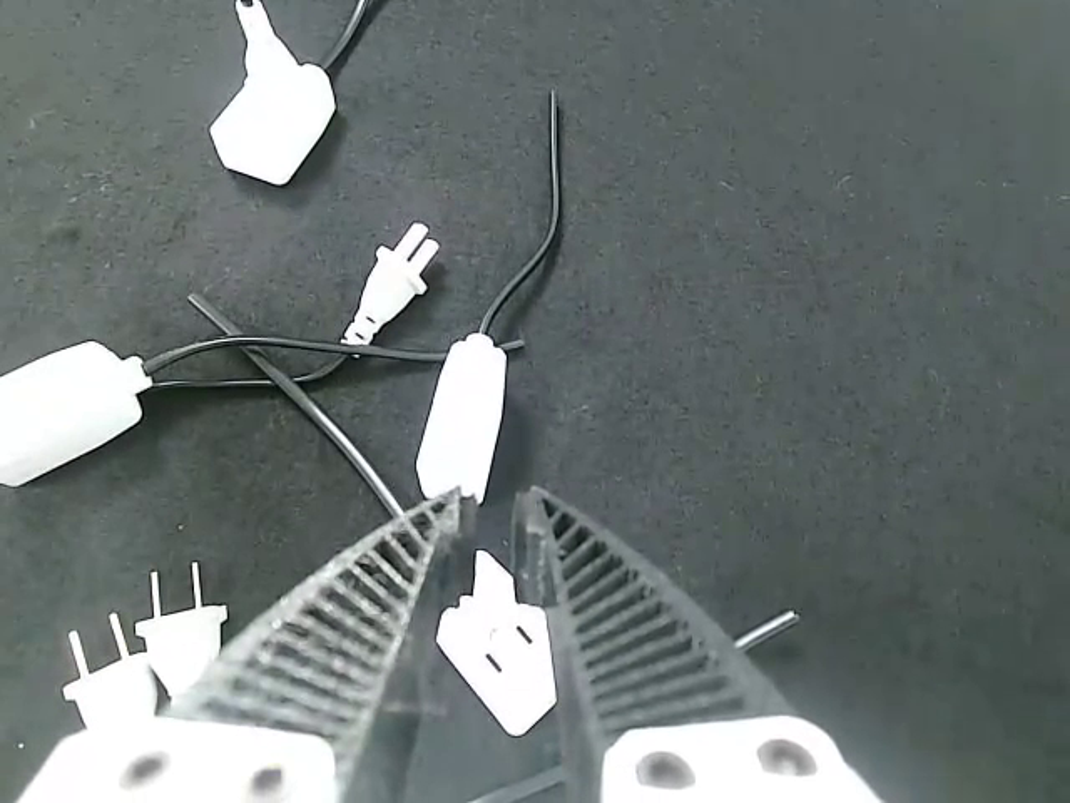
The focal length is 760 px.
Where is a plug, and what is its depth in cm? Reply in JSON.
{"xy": [264, 132], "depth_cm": 29.0}
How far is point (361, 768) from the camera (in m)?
0.083
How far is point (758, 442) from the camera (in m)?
0.261
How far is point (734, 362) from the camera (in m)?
0.272
